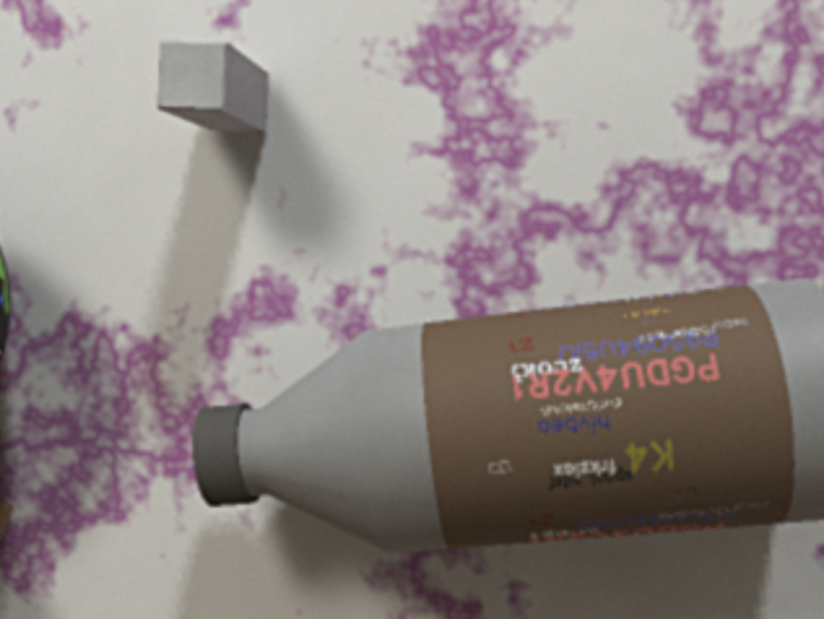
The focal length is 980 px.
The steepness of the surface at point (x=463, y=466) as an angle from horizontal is 5 degrees.
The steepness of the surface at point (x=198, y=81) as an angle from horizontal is 0 degrees.
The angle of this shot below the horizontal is 84 degrees.
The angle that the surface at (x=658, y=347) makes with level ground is 41 degrees.
